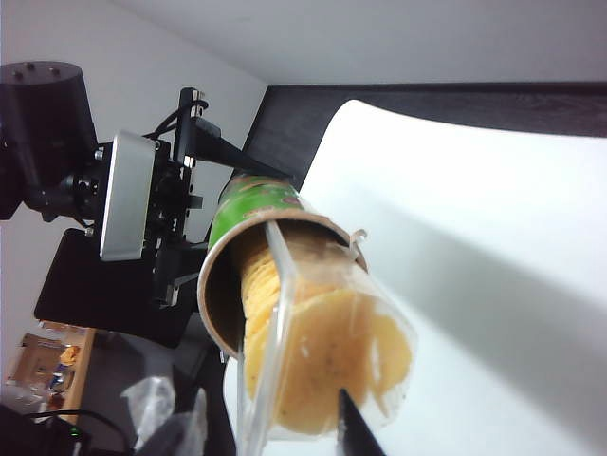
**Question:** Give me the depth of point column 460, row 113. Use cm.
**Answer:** It's roughly 141.2 centimeters from the lens.

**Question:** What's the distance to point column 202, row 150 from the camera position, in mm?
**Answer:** The camera is 323 millimeters from point column 202, row 150.

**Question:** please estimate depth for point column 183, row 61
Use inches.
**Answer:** The depth is 114.9 inches.

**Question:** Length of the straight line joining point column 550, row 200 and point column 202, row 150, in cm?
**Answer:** Best guess: 24.7 centimeters.

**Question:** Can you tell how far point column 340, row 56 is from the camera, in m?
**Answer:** I'd say 1.724 meters.

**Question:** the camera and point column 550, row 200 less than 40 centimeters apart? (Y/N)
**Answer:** Y

